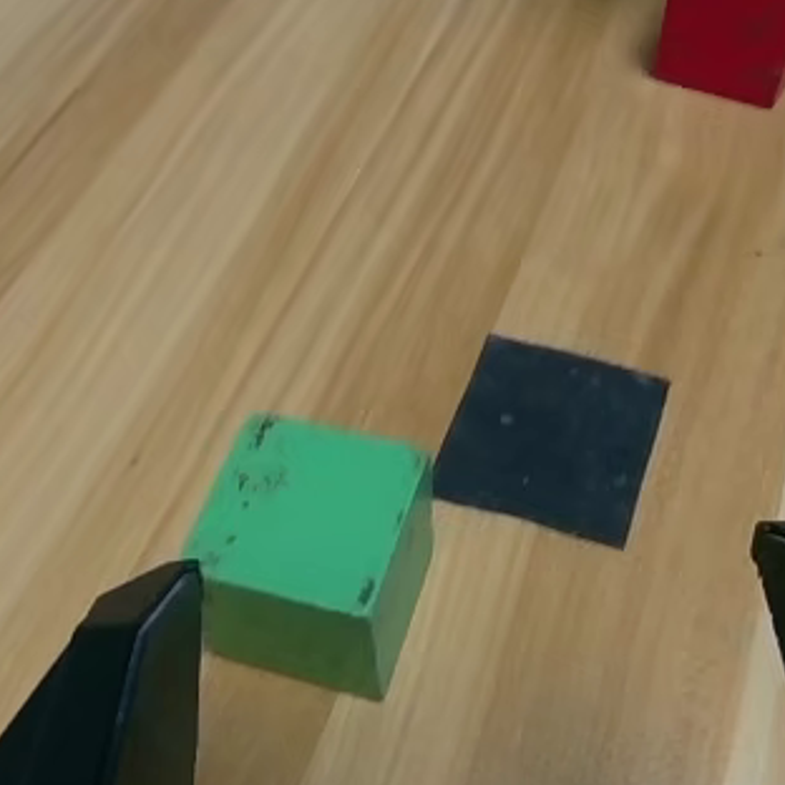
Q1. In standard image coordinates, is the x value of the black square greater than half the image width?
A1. yes

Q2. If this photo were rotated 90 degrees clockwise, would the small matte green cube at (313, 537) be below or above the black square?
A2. above

